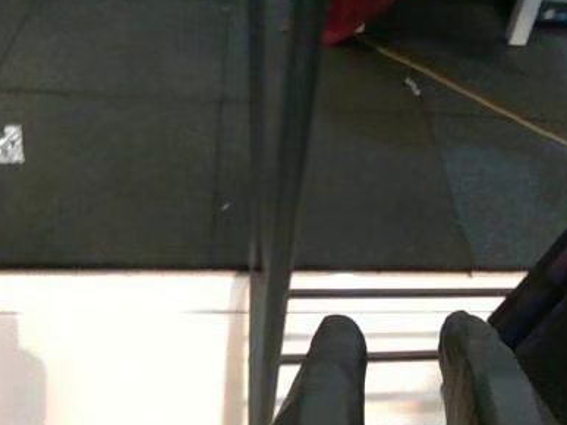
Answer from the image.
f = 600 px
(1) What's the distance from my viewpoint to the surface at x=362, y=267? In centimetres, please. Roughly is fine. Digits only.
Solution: 96
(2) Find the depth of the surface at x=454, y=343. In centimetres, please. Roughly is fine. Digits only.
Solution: 9
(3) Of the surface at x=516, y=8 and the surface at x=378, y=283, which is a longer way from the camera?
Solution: surface at x=516, y=8
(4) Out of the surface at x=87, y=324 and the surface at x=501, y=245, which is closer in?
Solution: surface at x=87, y=324
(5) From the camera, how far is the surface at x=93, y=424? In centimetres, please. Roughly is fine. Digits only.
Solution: 77
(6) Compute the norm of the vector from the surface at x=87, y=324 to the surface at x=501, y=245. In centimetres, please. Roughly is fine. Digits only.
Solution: 69
